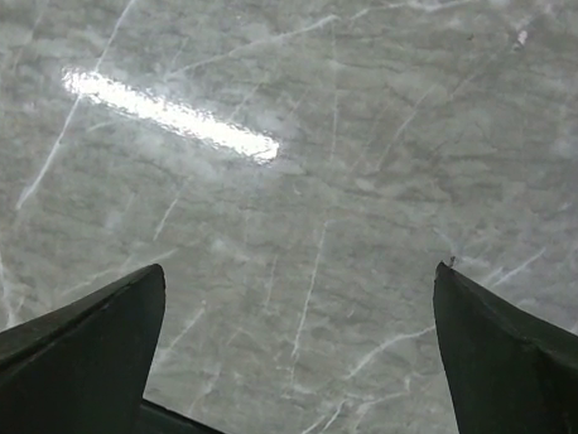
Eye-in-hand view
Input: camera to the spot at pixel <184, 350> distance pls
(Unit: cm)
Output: 31.6 cm from the camera.
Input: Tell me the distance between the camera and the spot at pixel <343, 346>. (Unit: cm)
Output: 28.4 cm, roughly.
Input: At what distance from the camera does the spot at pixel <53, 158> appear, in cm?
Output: The spot at pixel <53, 158> sits about 29.5 cm away.
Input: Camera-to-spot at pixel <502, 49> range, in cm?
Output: Roughly 21.4 cm from the viewpoint.
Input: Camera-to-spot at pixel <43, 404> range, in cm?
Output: Looks like 8.7 cm.
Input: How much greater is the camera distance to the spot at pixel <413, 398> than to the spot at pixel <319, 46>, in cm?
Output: It's 4.8 cm deeper.
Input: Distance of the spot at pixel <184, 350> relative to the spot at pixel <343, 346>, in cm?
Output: ~10.3 cm
